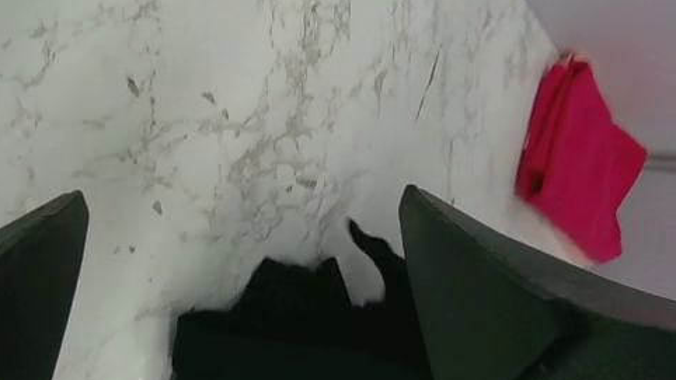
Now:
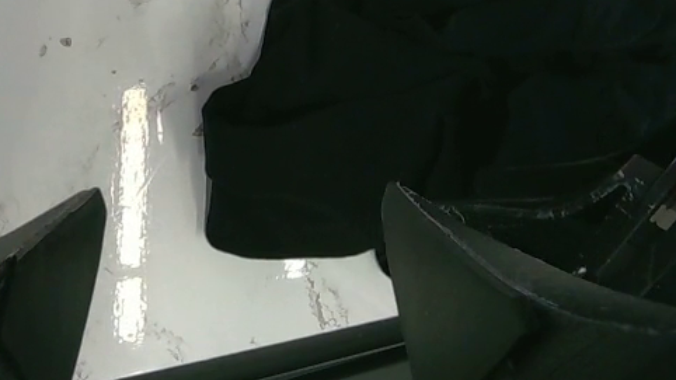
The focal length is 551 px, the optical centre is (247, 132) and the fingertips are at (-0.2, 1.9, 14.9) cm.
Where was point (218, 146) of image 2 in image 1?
[187, 345]
